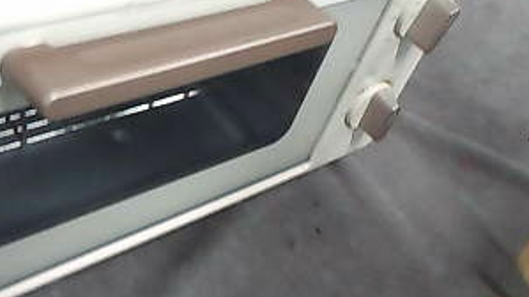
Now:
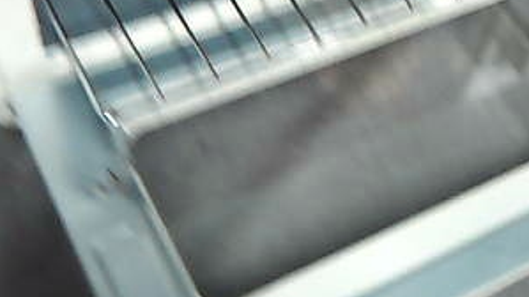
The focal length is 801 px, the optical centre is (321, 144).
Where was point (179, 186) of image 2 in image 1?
out of view
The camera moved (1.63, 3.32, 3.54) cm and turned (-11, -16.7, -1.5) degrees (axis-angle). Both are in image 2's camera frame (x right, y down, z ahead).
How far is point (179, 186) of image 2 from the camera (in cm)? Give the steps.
In image 1: out of view, so can't triangulate
Depth by eye ≈ 36.6 cm
